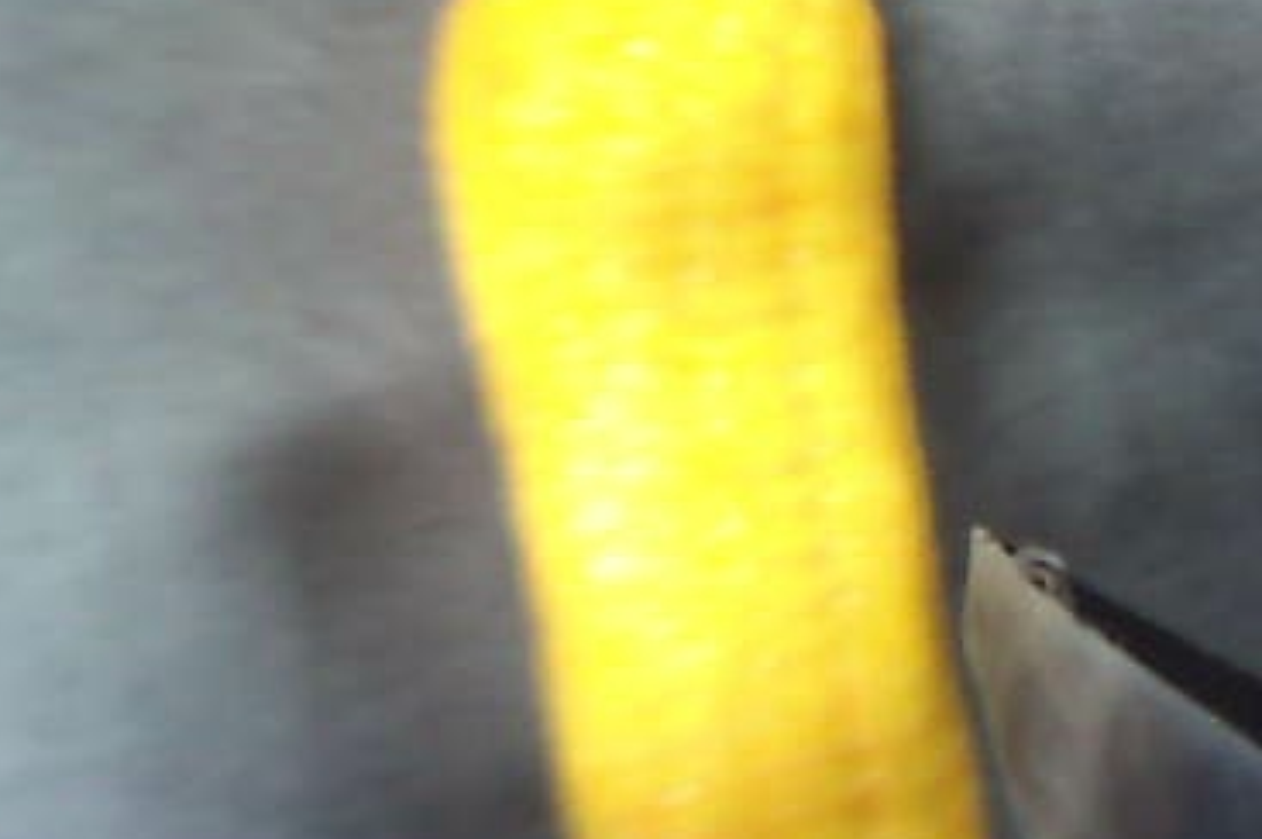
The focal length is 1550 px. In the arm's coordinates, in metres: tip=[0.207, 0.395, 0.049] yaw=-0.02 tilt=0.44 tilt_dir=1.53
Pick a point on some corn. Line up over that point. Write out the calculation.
Corn: at (716, 493)
Going straight down, the gripper lands at: (460, 538)
Offset right in the image ≈ 0.022 m
Offset up in the image ≈ 0.007 m
Image right, in the arm's axes = (cos(yaw), sin(yaw)) = (cos(-0.02), sin(-0.02)) = (1.000, -0.020)
Image up, in the arm's axes = (-sin(yaw), cos(yaw)) = (0.020, 1.000)
Move = offset right × image right + offset up × image up = 0.022 × (1.000, -0.020) + 0.007 × (0.020, 1.000) = (0.022, 0.007) m
Goal = tip + move = (0.207, 0.395) + (0.022, 0.007) = (0.229, 0.402) m
Distance to move = √(0.022² + 0.007²) = 0.023 m
Lined up already (within 0.02 m)? 0.023 ≥ 0.02, so no
